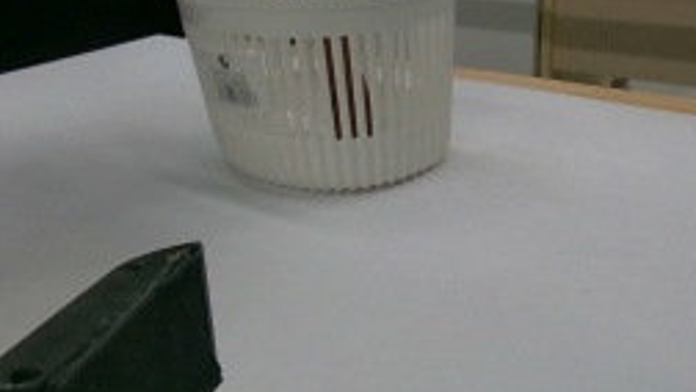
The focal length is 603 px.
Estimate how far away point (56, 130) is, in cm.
42.4
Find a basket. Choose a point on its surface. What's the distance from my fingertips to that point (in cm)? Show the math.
Where the fingertips would meet: pixel (477, 264), depth ≈ 11.2 cm
Basket: pixel (321, 76), depth ≈ 28.7 cm
Ahead = object depth − fingertip depth = 28.7 − 11.2 = 17.5 cm
Right of the fingertips ≈ -6.0 cm
Down from the fingertips ≈ -7.9 cm
Straight-line distance = √(ahead² + right² + down²) = √(17.5² + (-6.0)² + (-7.9)²) = 20.1 cm
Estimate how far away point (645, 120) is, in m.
0.398
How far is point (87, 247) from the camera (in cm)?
28.3
